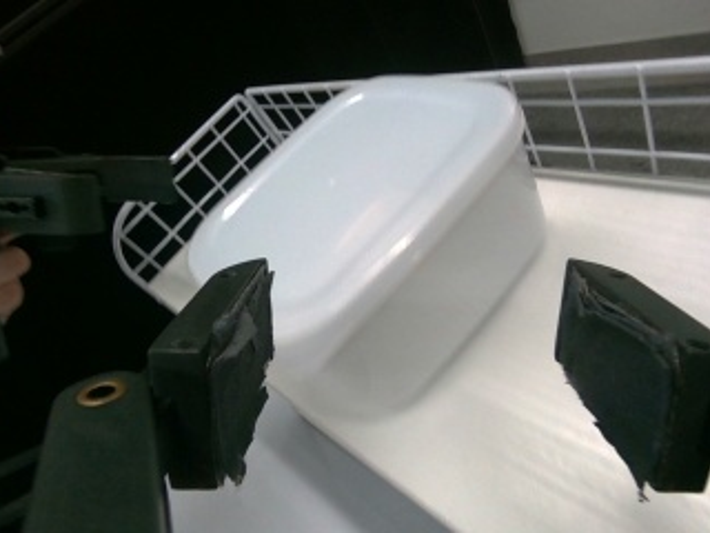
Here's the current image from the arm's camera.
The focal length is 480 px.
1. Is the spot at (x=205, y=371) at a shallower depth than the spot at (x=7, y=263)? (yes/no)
Yes
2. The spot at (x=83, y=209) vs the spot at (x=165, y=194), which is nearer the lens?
The spot at (x=83, y=209)
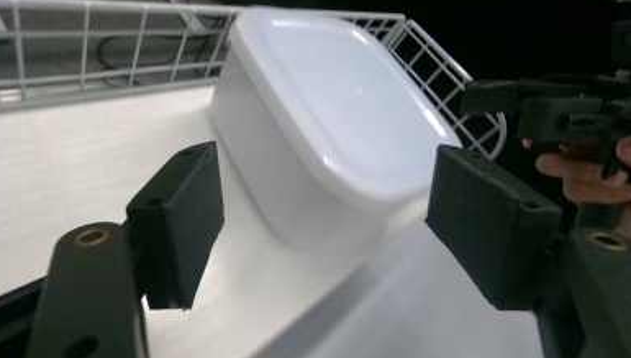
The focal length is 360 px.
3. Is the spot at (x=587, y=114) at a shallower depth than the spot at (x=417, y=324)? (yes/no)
Yes
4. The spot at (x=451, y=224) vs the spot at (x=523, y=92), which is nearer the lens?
The spot at (x=451, y=224)
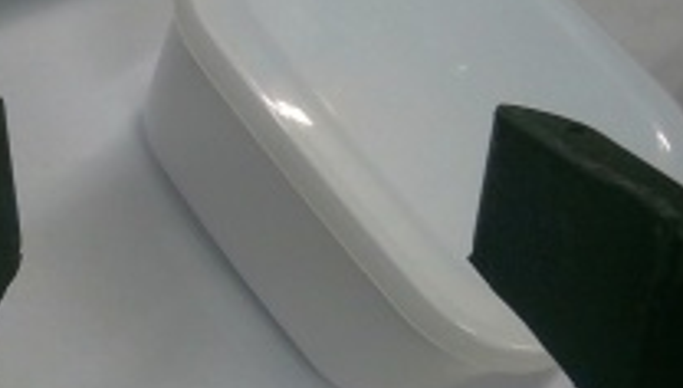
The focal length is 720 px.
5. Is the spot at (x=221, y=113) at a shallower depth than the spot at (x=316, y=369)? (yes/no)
Yes
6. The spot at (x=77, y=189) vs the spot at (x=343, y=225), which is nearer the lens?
The spot at (x=343, y=225)
